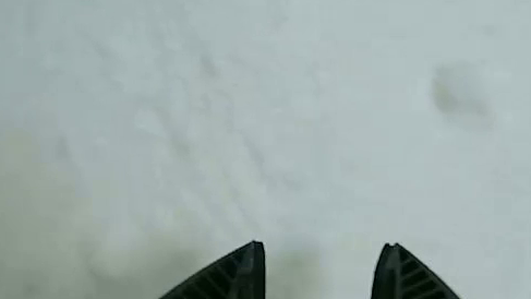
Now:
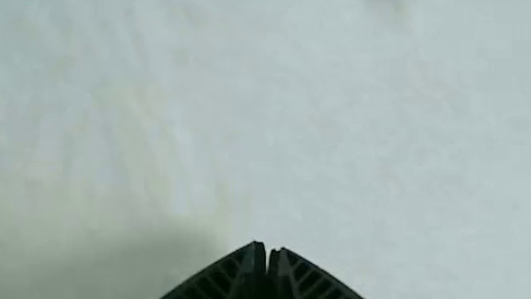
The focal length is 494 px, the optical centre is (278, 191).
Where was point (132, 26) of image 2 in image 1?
[235, 191]
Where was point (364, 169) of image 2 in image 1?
[484, 268]
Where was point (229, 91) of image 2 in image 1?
[331, 225]
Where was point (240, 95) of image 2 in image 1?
[342, 226]
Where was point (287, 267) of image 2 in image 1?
on the gripper
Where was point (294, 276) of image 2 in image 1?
on the gripper
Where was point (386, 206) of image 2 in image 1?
out of view
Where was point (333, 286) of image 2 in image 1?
on the gripper
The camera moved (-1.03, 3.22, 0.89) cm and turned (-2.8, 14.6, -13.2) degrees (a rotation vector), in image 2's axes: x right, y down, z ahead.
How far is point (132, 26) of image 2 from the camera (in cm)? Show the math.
Same point in image 1: (235, 191)
Lens distortion: small
With the camera's turn undone = (235, 191) rotated by (2.8, -14.6, 13.2) degrees = (107, 141)
Parallax in y = 141 - 26 = 115 px
Pixels from centre = 141 - 191 = -50 px
Depth = (focal length × move down - pixels from centre × move ahead) / parallax = (494 × 3.22 - (-50) × 0.89) / 115 = (1590.68 - (-44.5)) / 115 = 1635.18 / 115 = 14.2 cm
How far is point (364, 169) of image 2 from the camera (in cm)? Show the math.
Same point in image 1: (484, 268)
Lens distortion: small
With the camera's turn undone = (484, 268) rotated by (2.8, -14.6, 13.2) degrees = (330, 267)
Parallax in y = 267 - 169 = 98 px
Pixels from centre = 267 - 191 = 76 px
Depth = (focal length × move down - pixels from centre × move ahead) / parallax = (494 × 3.22 - 76 × 0.89) / 98 = (1590.68 - 67.64) / 98 = 1523.04 / 98 = 15.5 cm
